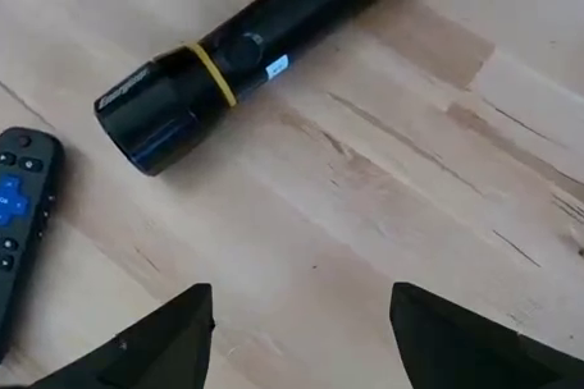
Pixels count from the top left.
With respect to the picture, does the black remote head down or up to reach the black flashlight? up
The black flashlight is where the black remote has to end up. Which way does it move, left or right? right
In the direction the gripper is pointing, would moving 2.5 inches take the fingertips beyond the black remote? no
